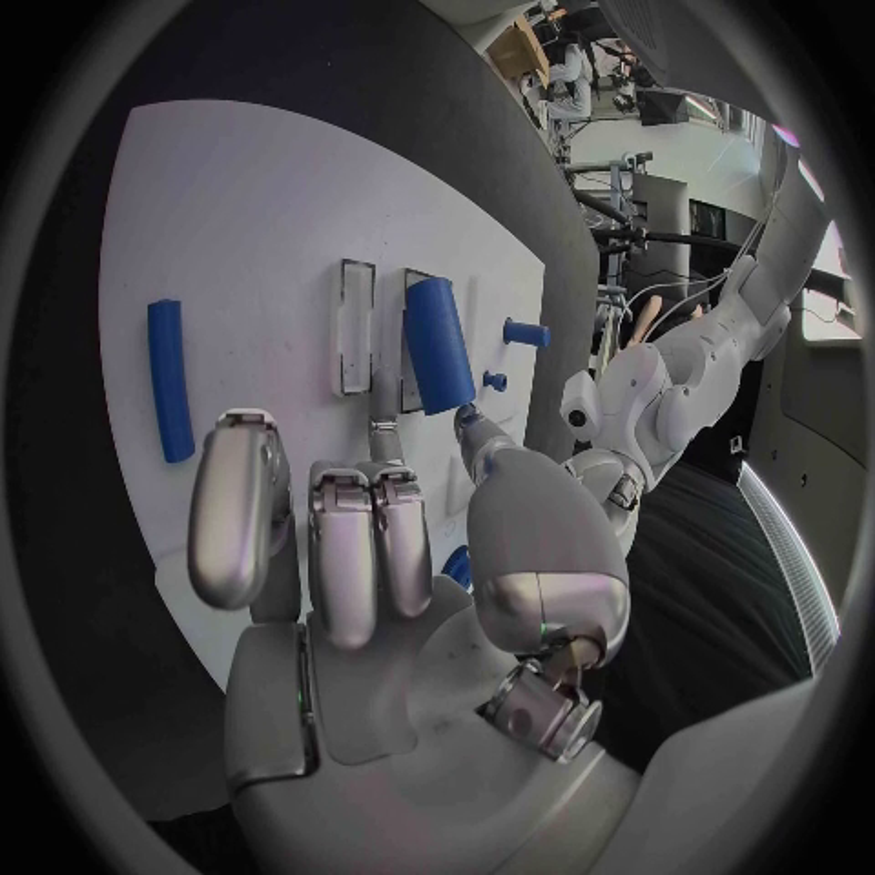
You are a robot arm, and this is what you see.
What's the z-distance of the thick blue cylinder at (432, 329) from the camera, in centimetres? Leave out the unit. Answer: 12
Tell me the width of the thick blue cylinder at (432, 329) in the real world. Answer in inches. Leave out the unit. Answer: 1
